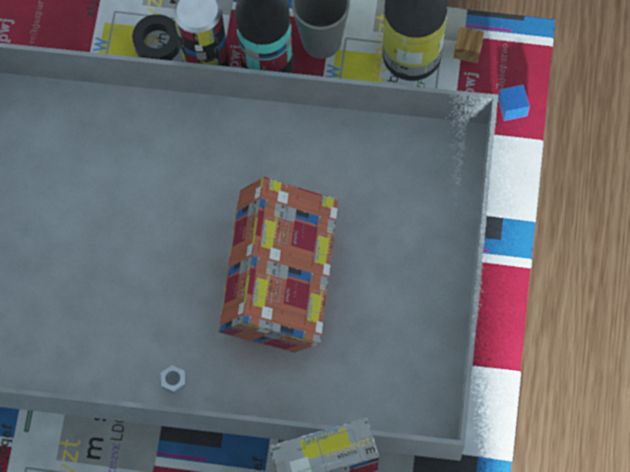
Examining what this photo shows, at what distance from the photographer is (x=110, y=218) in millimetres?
1919

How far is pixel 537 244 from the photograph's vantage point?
8.432 feet

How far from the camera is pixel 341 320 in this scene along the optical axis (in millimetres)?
1874

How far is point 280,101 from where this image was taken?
6.436ft

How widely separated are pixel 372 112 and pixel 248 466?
436mm

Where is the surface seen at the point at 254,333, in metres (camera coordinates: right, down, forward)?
(-0.065, 0.105, 1.808)

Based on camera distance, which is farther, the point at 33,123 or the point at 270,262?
the point at 33,123

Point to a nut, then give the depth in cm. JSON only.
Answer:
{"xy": [170, 372], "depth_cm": 184.8}

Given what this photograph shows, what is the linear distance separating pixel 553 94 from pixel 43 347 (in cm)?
108.9

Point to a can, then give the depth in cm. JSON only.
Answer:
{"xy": [201, 31], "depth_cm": 185.3}

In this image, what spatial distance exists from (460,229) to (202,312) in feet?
0.999

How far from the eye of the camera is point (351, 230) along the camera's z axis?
190.9 cm

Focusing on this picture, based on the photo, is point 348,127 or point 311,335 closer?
point 311,335

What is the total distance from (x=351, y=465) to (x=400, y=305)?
26.9 centimetres

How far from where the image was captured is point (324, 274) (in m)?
1.835

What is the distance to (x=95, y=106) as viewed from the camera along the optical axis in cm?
196.5

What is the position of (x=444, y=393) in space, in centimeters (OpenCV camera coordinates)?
(14.1, 17.2, 184.4)

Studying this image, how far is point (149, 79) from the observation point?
1947 millimetres
